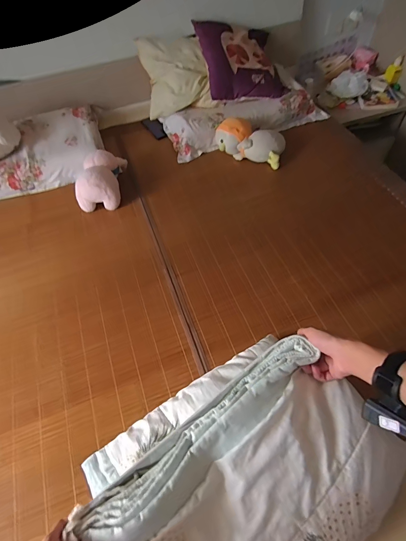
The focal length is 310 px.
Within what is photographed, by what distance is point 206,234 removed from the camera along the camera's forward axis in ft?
3.291

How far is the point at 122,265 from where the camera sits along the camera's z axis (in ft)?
3.008

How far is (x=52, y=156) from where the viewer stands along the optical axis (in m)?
1.111

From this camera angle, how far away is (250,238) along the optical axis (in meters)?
0.988

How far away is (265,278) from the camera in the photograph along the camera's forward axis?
88.6 cm

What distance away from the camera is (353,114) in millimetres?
1510

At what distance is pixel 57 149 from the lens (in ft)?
3.693

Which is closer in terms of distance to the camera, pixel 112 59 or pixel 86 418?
pixel 86 418

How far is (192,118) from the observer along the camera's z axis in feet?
4.023

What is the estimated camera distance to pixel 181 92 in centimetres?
124.2

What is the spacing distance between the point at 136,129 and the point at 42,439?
1.180m

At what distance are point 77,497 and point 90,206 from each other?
79.7 cm

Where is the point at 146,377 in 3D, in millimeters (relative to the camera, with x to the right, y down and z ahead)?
(-136, 259, 741)

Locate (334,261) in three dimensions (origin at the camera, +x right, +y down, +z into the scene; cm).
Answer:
(39.6, -2.8, 92.8)

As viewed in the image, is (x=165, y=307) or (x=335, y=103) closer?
(x=165, y=307)

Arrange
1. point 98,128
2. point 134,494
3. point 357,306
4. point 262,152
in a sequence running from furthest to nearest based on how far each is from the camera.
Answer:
point 98,128 → point 262,152 → point 357,306 → point 134,494

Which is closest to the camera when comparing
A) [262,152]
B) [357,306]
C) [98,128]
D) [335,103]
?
[357,306]

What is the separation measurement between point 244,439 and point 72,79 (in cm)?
165.0

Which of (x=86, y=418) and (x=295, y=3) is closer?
(x=86, y=418)

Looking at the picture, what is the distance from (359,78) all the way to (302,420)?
168.5 centimetres

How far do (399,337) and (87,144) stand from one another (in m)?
1.177

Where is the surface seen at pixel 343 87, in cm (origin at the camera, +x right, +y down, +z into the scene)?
(69.3, -90.4, 151.4)

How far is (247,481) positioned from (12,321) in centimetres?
72.5
